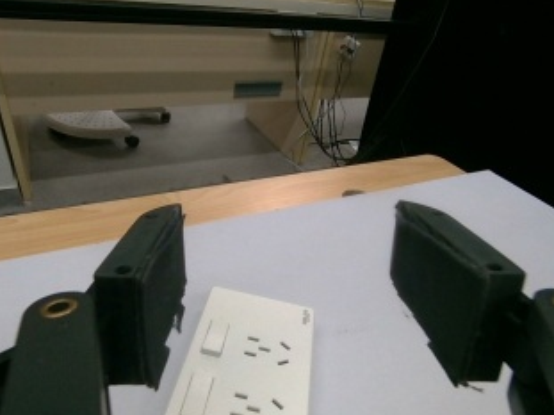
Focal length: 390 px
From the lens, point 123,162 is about 165 cm away.
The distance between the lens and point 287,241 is 41 cm.
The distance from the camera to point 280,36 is 147 cm.
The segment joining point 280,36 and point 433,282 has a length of 154 cm.
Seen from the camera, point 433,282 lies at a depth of 9 cm.
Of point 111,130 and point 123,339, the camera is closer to point 123,339.
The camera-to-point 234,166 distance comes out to 179 cm.
